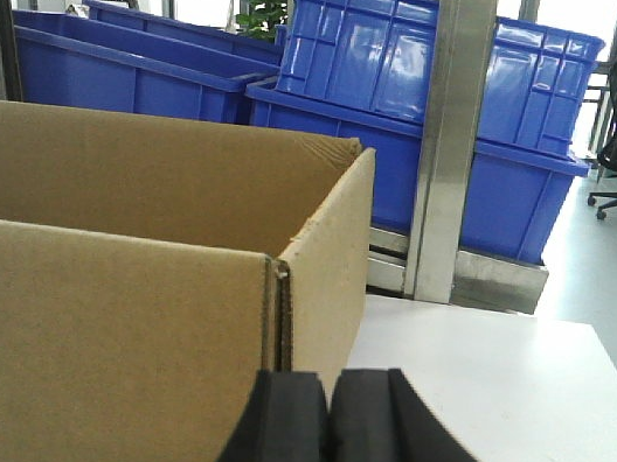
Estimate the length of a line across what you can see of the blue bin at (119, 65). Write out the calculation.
Real size ≈ 34.2 cm
Edges: (19, 55), (255, 80)
Size in pixels = √((255 − 19)² + (80 − 55)²) = 237 px
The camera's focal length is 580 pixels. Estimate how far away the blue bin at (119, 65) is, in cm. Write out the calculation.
Depth = focal length × real size ÷ size in pixels = 580 × 34.2 ÷ 237 = 83.7 cm
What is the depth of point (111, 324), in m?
0.222
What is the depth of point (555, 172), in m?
0.800
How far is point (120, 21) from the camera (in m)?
1.212
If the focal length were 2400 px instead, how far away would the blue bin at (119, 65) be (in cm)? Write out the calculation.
Depth = focal length × real size ÷ size in pixels = 2400 × 34.2 ÷ 237 = 346.3 cm
